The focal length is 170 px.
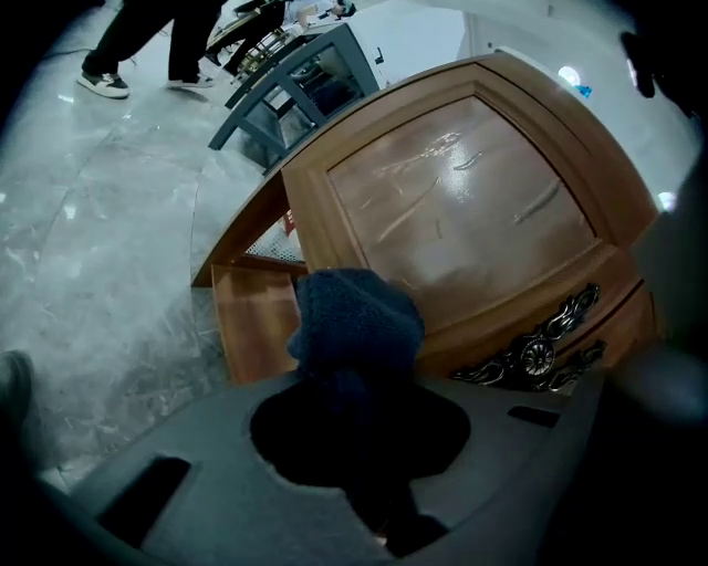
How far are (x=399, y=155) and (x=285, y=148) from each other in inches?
35.82

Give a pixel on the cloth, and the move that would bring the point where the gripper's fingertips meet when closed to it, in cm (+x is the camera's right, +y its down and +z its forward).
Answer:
[357, 320], offset (-0.6, -3.3, -2.7)

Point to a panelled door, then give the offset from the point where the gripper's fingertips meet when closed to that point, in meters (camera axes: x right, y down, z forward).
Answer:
[466, 210], offset (0.073, -0.103, -0.008)

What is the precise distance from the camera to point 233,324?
290 mm

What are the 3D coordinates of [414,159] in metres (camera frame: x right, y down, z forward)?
(0.051, -0.102, 0.119)

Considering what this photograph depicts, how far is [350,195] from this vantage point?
0.14 metres

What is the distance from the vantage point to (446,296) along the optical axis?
10.6 cm

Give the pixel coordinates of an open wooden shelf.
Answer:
[246, 322]

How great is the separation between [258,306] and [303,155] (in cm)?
33.2

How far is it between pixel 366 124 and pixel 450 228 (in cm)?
13.6

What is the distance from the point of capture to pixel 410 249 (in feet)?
0.39

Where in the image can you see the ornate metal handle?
(539, 357)

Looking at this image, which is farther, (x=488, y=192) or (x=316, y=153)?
(x=316, y=153)

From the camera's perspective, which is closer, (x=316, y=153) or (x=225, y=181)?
(x=316, y=153)

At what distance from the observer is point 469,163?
0.10 metres

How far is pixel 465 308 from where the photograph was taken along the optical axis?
10.0 centimetres

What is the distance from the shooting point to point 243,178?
2.142 feet

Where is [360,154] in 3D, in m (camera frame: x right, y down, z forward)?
(0.006, -0.123, 0.140)

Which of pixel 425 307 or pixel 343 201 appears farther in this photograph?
pixel 343 201

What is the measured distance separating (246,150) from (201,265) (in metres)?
0.90

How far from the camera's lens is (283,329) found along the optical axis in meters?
0.40
